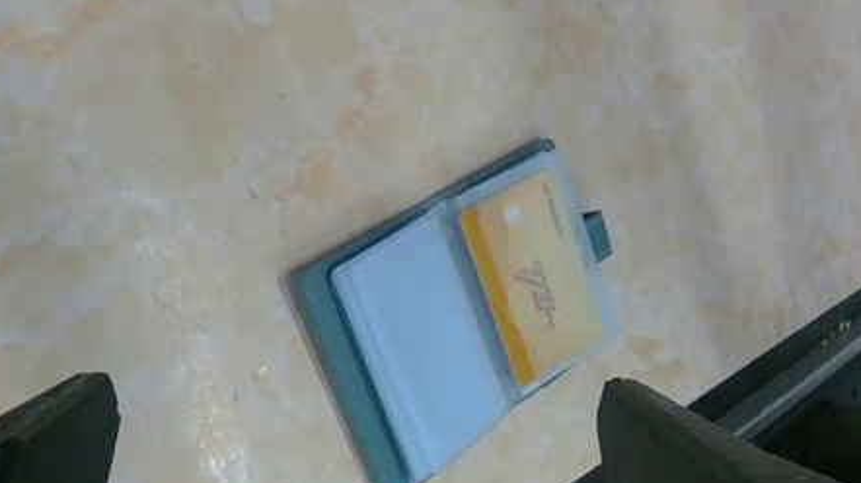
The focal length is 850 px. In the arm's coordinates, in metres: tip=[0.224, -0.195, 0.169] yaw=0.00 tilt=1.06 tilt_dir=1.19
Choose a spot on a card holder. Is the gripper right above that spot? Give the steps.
Card holder: pixel (398, 409)
Spot straight below the gripper: (83, 378)
Gap right in the picture ≈ 0.122 m
Gap up in the picture ≈ -0.013 m
Picture right, in the arm's axes = (cos(yaw), sin(yaw)) = (cos(0.00), sin(0.00)) = (1.000, 0.000)
Picture up, in the arm's axes = (-sin(yaw), cos(yaw)) = (0.000, 1.000)
Move = gap right * picture right + gap up * picture up = 0.122 * (1.000, 0.000) + (-0.013) * (0.000, 1.000) = (0.122, -0.013) m
Goal = tip + move = (0.224, -0.195) + (0.122, -0.013) = (0.346, -0.208) m
Length of the move = sqrt(0.122^2 + (-0.013)^2) = 0.123 m
Lined up (within 0.02 m)? 0.123 >= 0.02, so no
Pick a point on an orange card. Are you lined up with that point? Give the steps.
Orange card: pixel (528, 283)
Spot straight below the gripper: (83, 378)
Gap right in the picture ≈ 0.191 m
Gap up in the picture ≈ 0.041 m
Picture right, in the arm's axes = (cos(yaw), sin(yaw)) = (cos(0.00), sin(0.00)) = (1.000, 0.000)
Picture up, in the arm's axes = (-sin(yaw), cos(yaw)) = (0.000, 1.000)
Move = gap right * picture right + gap up * picture up = 0.191 * (1.000, 0.000) + 0.041 * (0.000, 1.000) = (0.191, 0.041) m
Goal = tip + move = (0.224, -0.195) + (0.191, 0.041) = (0.415, -0.154) m
Length of the move = sqrt(0.191^2 + 0.041^2) = 0.195 m
Lined up (within 0.02 m)? 0.195 >= 0.02, so no
